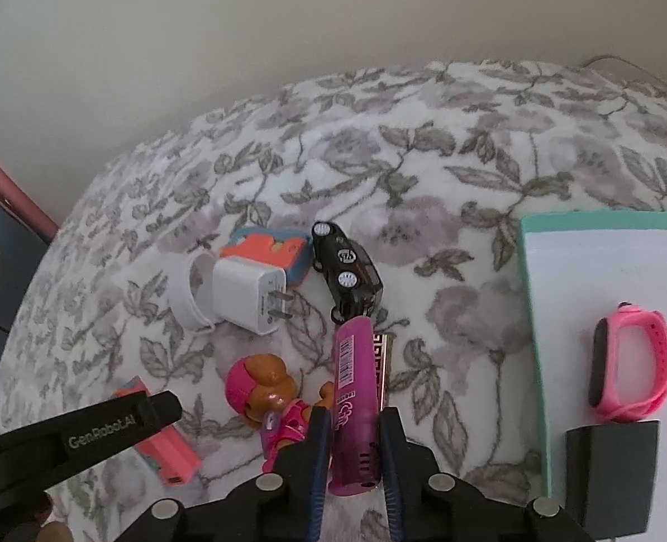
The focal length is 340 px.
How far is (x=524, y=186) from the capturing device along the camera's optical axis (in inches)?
8.44

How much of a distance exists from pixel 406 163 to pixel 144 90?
1.940 ft

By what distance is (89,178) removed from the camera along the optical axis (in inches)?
32.50

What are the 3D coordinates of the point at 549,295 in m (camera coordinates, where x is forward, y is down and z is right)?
(0.165, 0.010, 0.120)

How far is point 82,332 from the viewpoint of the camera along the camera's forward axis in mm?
327

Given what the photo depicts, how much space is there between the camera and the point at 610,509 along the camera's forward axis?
0.253 ft

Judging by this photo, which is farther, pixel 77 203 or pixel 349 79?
pixel 77 203

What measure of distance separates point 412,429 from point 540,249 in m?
0.128

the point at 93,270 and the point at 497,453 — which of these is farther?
the point at 93,270

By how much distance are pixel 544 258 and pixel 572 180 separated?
0.083 metres

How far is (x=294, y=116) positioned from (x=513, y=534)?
42.8 cm

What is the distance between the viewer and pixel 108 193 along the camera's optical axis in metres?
0.549

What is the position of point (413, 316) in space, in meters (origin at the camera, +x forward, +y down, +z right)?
(0.193, 0.026, 0.046)

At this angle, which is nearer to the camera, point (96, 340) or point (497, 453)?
point (497, 453)

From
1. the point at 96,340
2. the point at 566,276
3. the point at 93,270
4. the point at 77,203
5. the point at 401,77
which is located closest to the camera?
the point at 566,276

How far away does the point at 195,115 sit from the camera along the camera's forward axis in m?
0.577

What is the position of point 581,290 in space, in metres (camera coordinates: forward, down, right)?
(0.158, 0.005, 0.140)

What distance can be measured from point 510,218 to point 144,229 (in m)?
0.395

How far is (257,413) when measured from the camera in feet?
0.537

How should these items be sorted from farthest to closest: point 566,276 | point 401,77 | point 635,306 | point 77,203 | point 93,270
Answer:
point 77,203 → point 93,270 → point 401,77 → point 566,276 → point 635,306

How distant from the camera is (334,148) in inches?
12.14

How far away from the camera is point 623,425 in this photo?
0.301 ft

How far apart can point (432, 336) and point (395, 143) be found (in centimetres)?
18.0
